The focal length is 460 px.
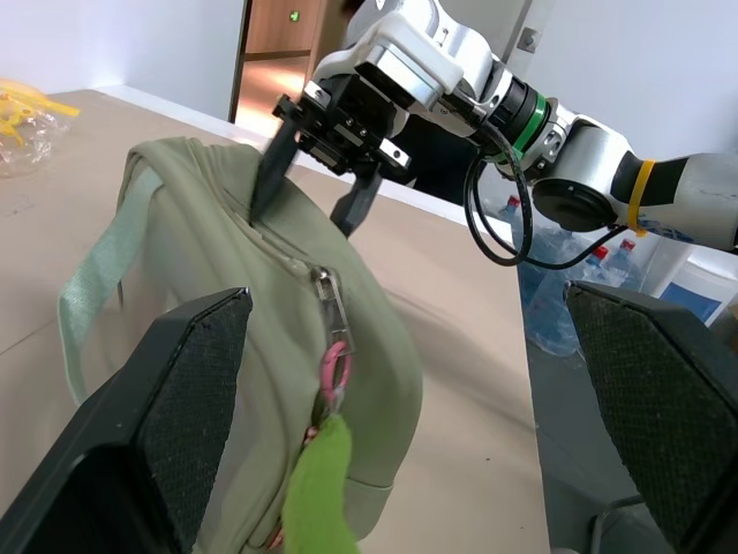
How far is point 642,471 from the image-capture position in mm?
75

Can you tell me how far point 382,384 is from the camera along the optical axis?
0.196 metres

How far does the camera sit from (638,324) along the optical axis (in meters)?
0.076

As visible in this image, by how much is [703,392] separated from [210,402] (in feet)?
0.248

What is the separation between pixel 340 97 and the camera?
24.4 centimetres

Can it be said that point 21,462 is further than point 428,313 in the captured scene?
No

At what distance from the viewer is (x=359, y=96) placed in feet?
0.816

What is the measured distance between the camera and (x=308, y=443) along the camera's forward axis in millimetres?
165

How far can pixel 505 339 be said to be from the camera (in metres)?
0.484

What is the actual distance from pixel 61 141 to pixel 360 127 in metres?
0.505

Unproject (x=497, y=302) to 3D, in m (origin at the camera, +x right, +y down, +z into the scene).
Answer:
(0.149, 0.029, 0.545)

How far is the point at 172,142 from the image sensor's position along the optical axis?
8.77 inches

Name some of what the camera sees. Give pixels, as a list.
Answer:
- wooden door [284, 52]

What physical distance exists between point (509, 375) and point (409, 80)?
306mm

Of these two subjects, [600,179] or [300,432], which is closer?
[300,432]

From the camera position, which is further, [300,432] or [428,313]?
[428,313]

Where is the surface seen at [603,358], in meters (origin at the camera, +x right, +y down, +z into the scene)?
(0.044, 0.015, 0.086)
